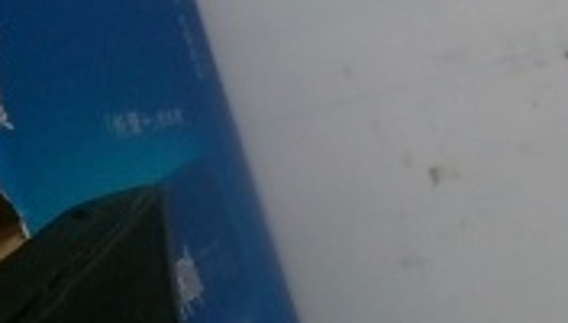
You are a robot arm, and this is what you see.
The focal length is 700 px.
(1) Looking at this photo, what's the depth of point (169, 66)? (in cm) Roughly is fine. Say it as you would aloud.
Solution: twenty-six centimetres
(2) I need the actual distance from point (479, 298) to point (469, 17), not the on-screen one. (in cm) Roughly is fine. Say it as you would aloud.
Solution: twelve centimetres
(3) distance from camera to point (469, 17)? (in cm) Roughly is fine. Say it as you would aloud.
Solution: twenty-nine centimetres
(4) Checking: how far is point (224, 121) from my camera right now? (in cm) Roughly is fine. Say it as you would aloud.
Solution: thirty centimetres
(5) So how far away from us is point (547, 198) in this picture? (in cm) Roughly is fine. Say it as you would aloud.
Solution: twenty-nine centimetres
